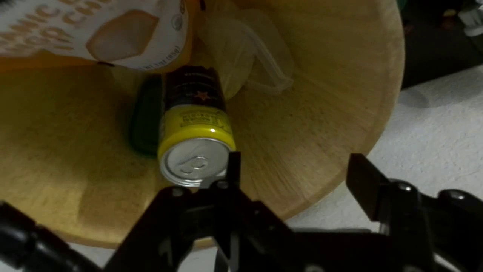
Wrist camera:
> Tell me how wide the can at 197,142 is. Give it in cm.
Best guess: 5.3 cm.
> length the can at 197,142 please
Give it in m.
I make the can at 197,142 about 0.101 m.
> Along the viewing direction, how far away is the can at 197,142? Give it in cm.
The depth is 19.0 cm.
